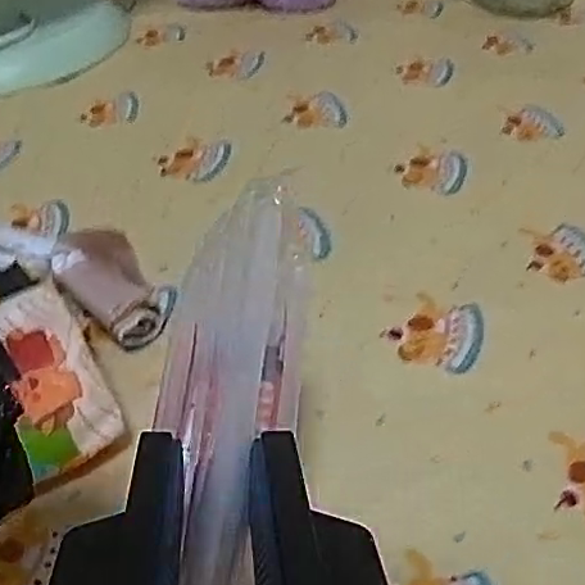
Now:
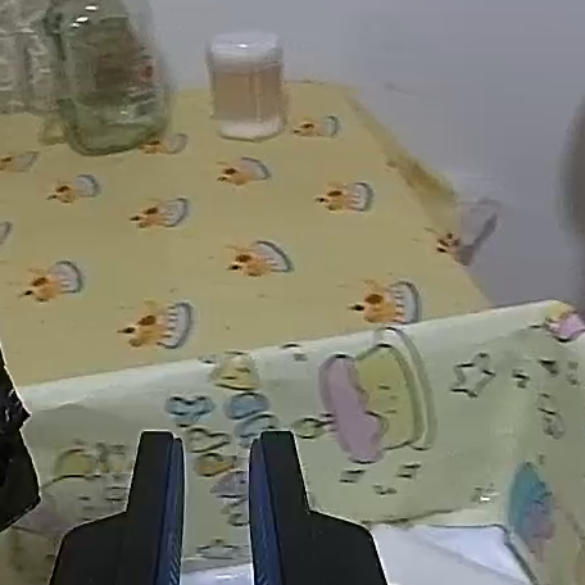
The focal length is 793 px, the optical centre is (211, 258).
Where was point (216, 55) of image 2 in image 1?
out of view
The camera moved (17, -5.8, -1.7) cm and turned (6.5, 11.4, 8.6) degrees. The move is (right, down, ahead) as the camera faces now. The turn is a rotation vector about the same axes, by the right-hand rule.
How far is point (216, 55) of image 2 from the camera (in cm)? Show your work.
Same point in image 1: out of view, so can't triangulate
Depth ~ 57.3 cm
